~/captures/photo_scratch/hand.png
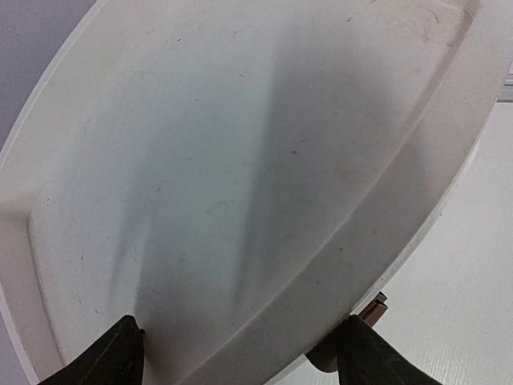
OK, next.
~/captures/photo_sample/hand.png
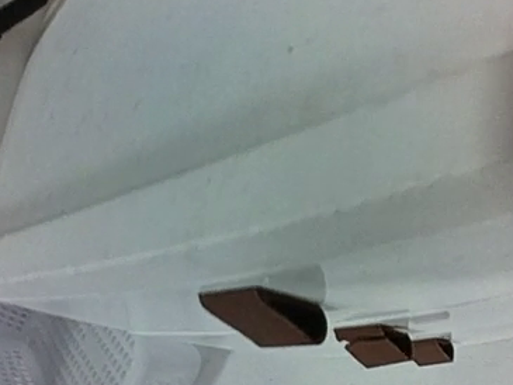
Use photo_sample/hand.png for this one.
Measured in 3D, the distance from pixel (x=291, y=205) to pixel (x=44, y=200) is 11 centimetres.
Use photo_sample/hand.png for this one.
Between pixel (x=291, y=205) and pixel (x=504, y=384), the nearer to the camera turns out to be pixel (x=291, y=205).
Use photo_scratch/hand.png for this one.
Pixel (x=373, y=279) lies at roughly 7 centimetres from the camera.
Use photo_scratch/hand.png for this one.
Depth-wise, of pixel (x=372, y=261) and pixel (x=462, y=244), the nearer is pixel (x=372, y=261).
